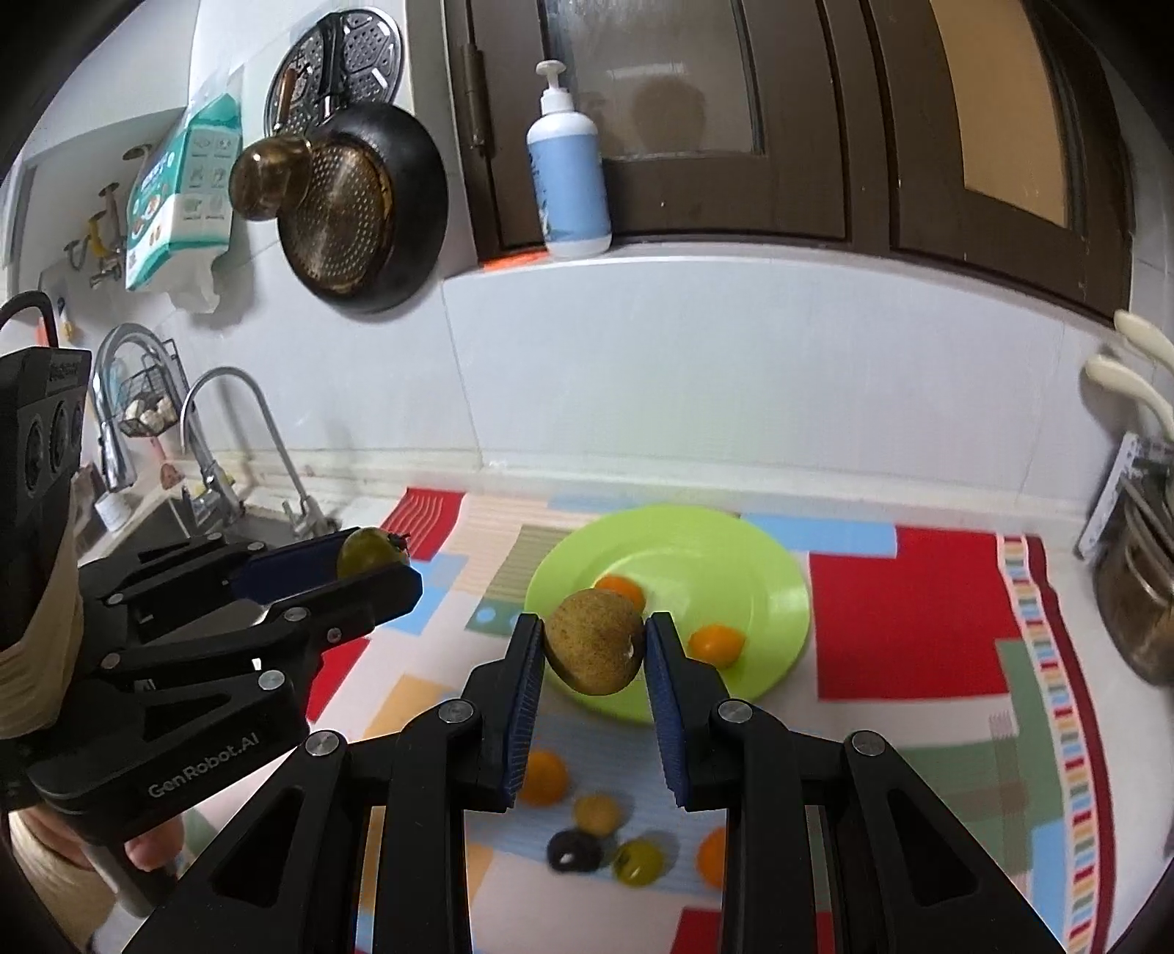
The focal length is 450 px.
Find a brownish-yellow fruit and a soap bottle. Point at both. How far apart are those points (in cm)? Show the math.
Brownish-yellow fruit: at (596, 627), depth ~ 10.5 cm
Soap bottle: at (564, 140), depth ~ 26.9 cm
Gap in the image plane ~ 31.5 cm
Depth gap = 26.9 - 10.5 = 16.4 cm
Straight-line distance = sqrt(gap in the image plane**2 + depth gap**2) = sqrt(31.5**2 + 16.4**2) = 35.5 cm
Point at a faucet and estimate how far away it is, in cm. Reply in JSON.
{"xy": [307, 525], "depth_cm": 47.6}
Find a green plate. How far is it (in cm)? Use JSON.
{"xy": [703, 564], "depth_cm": 37.3}
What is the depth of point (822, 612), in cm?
31.9
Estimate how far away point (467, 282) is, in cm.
36.1
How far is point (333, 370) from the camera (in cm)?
46.3
